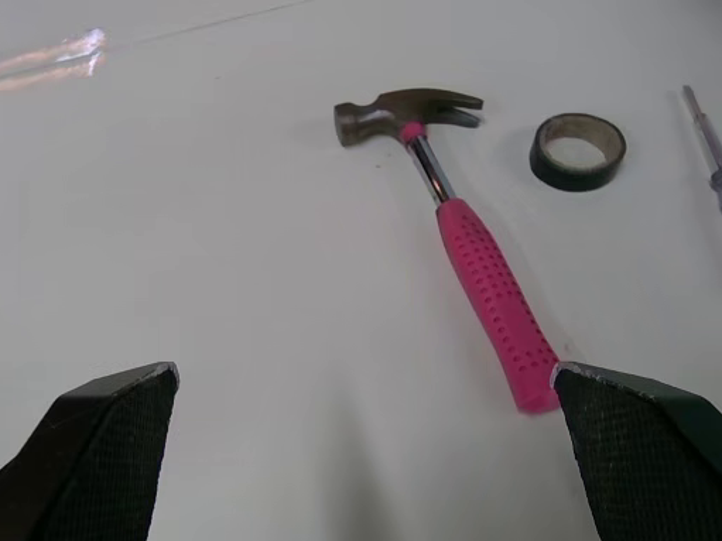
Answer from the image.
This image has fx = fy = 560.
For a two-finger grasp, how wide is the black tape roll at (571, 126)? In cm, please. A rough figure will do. ~4 cm
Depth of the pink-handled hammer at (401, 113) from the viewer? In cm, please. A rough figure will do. ~27 cm
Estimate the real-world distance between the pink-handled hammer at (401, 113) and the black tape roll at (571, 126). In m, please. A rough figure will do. ~0.08 m
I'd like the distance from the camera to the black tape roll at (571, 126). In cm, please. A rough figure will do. ~27 cm
